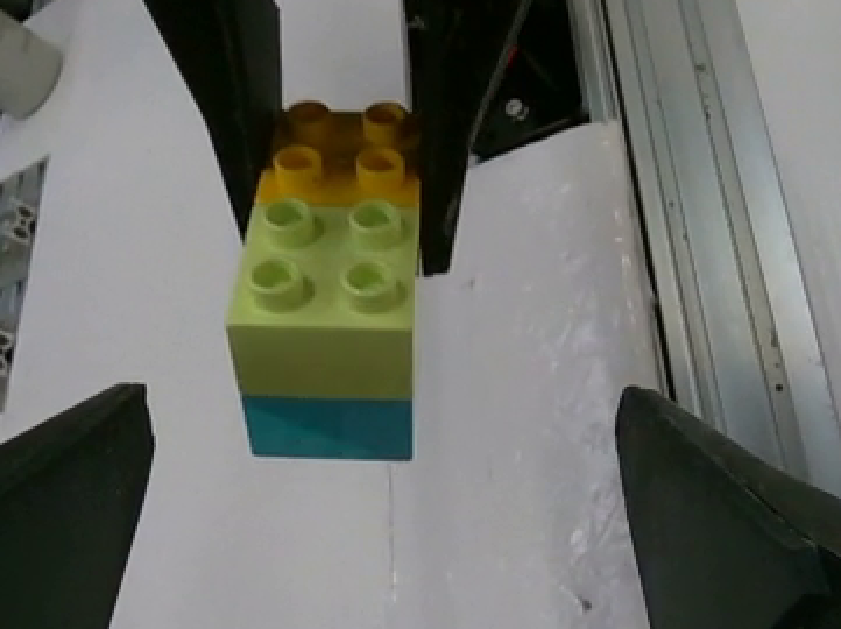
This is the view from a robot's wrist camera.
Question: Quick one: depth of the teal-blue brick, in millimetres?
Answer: 170 mm.

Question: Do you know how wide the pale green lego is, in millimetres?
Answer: 31 mm.

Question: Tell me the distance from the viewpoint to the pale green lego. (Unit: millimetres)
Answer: 152 mm.

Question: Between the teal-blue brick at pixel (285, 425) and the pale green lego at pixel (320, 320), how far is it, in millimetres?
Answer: 28 mm.

